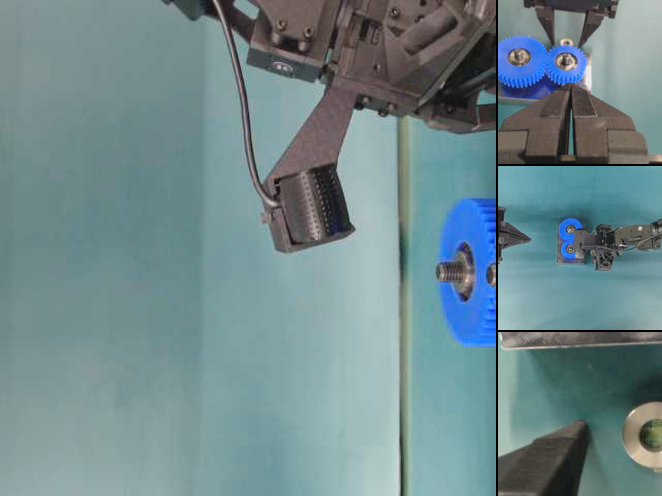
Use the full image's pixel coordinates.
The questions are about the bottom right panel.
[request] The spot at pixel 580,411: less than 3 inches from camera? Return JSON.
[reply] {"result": false}
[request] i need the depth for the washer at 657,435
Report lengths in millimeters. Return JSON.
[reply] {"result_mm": 166}
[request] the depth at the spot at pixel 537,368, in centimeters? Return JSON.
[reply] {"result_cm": 16.5}
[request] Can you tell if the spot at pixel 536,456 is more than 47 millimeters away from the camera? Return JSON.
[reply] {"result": true}
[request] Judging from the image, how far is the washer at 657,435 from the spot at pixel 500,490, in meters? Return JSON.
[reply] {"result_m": 0.084}
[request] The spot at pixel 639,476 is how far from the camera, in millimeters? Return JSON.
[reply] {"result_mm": 172}
